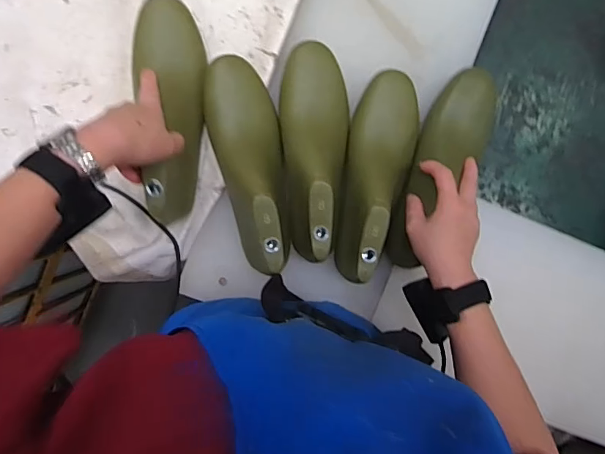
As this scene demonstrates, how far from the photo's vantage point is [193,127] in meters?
0.534

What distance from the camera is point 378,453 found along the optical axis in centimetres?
22.9

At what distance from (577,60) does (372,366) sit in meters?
0.590

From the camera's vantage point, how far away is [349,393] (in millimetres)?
266

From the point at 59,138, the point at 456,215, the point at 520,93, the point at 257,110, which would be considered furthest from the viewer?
the point at 520,93

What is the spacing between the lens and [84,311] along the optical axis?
1.098 meters

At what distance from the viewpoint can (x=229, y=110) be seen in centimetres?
53.5

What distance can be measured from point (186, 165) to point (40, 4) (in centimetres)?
25.5

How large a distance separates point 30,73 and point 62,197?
0.876 feet

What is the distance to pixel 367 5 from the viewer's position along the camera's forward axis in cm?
58.1

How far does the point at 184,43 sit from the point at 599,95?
1.879 feet

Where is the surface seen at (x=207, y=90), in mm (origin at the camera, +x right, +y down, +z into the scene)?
(-108, -155, 535)

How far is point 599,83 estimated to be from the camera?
674mm

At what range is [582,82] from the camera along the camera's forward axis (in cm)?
66.9

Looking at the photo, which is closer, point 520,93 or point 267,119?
point 267,119

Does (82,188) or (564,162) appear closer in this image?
(82,188)

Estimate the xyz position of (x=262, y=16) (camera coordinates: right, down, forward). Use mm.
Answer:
(-48, -251, 566)

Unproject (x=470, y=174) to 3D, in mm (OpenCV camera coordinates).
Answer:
(187, -58, 526)

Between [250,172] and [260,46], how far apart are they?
0.555 feet

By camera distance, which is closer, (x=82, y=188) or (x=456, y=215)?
(x=82, y=188)

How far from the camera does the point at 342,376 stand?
0.281 meters

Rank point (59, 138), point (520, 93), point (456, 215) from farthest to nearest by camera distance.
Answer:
point (520, 93), point (456, 215), point (59, 138)

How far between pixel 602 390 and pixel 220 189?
24.48 inches
